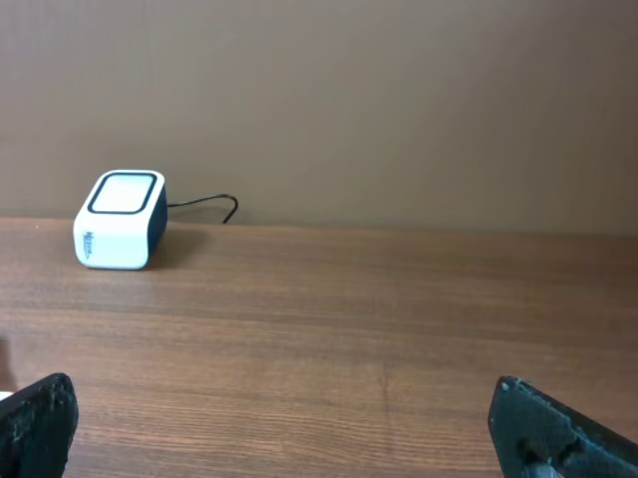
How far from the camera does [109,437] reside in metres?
0.290

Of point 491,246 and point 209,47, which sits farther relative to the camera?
point 491,246

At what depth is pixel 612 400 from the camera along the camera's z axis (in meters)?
0.356

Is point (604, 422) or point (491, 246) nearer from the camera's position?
point (604, 422)

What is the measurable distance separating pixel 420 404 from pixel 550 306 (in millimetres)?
221

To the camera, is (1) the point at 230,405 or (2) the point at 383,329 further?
(2) the point at 383,329

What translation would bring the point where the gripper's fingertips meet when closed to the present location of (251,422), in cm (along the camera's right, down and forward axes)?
(-4.1, 10.0, 21.7)

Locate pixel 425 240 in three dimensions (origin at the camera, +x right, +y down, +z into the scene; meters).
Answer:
(0.145, 0.003, 0.606)

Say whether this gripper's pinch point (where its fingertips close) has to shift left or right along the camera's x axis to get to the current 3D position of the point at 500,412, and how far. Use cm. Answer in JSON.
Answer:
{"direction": "right", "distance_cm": 4.7}

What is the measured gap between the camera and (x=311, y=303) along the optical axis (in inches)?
17.89

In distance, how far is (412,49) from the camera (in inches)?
21.35

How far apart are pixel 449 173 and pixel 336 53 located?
22.2 centimetres

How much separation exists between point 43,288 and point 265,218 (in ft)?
0.999

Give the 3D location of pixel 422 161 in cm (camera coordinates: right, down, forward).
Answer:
(13.9, -10.7, 60.3)

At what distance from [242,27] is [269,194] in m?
0.222

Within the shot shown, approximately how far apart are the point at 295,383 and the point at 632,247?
52.2 centimetres

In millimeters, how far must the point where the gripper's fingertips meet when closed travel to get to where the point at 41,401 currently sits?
48

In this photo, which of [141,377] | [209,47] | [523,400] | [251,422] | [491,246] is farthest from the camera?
[491,246]

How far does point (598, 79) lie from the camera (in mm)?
559

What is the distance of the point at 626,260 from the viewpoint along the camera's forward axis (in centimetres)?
57.9

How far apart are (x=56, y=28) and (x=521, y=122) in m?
0.614

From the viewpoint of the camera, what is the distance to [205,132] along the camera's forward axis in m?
0.583

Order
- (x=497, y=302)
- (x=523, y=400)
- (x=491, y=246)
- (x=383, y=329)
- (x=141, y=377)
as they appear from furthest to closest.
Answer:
1. (x=491, y=246)
2. (x=497, y=302)
3. (x=383, y=329)
4. (x=141, y=377)
5. (x=523, y=400)

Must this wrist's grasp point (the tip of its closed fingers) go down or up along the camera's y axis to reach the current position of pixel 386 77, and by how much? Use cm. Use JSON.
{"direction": "up", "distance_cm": 24.0}

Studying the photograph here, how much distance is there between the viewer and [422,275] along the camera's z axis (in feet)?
1.700

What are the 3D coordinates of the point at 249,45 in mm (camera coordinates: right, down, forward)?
(-89, -244, 536)

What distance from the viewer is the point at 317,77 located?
0.554 meters
